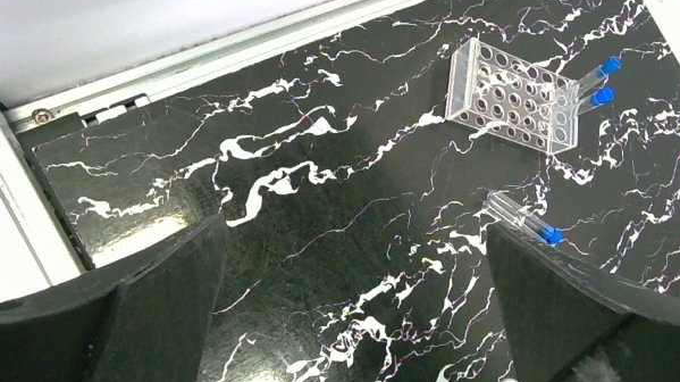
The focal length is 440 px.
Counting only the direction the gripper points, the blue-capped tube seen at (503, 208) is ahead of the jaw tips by 16.9 centimeters.
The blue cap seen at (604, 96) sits 33.9 centimeters from the gripper's fingertips.
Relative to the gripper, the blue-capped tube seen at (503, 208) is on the right.
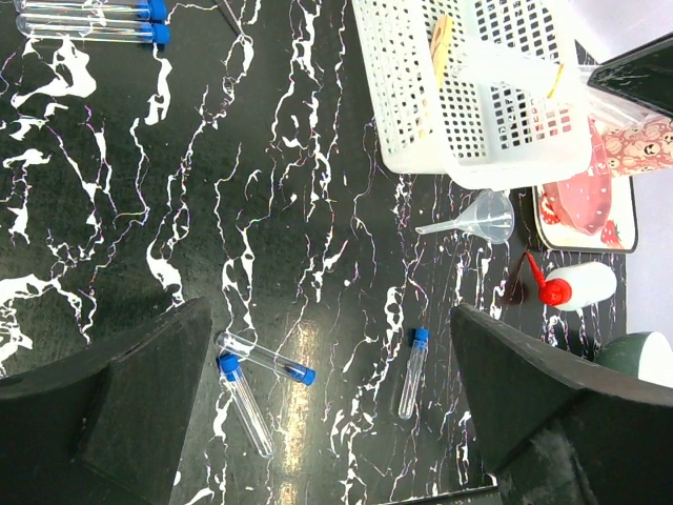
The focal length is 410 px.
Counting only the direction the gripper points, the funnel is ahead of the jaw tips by 23.8 centimeters.
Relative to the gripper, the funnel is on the right.
